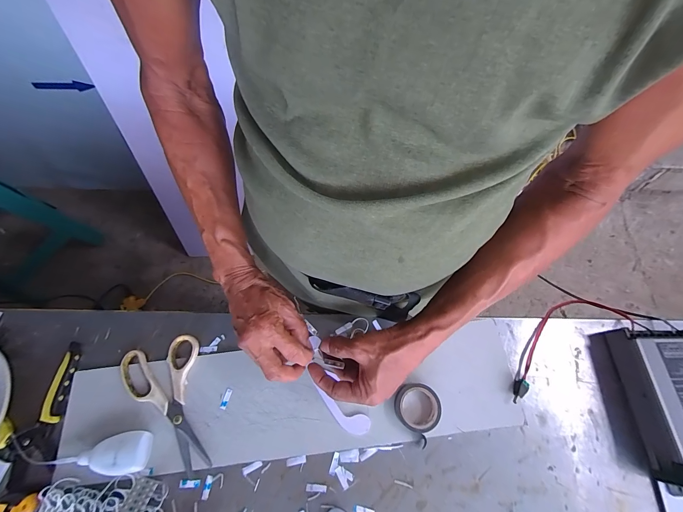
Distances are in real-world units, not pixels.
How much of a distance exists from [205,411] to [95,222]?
133.6cm

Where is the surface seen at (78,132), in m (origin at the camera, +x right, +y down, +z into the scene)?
(-0.960, -0.451, 1.096)

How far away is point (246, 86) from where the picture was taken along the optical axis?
258mm

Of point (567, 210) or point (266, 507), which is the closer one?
point (567, 210)

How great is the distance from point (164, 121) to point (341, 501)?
49.3 centimetres

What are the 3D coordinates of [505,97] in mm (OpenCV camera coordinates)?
(92, -89, 168)

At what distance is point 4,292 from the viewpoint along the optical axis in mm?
1032

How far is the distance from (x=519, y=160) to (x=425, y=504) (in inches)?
15.76

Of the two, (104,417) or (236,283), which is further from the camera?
(104,417)

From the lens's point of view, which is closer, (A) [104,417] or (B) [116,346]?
(A) [104,417]

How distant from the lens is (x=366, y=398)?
323 millimetres

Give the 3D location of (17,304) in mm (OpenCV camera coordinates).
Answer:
(-1098, 164, 1015)

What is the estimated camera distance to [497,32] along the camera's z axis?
142 mm

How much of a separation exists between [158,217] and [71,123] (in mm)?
459

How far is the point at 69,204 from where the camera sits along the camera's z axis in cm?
127.8

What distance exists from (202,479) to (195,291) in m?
0.989

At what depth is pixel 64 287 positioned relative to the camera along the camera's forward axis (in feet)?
3.761

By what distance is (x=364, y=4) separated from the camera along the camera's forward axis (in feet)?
0.487

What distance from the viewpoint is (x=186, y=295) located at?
1.243 meters

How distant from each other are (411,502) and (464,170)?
391 millimetres

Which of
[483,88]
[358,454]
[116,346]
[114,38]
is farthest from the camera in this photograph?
[114,38]

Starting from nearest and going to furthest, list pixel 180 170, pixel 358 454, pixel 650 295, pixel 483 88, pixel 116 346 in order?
pixel 483 88
pixel 180 170
pixel 358 454
pixel 116 346
pixel 650 295

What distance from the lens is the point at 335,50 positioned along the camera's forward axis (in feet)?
0.565
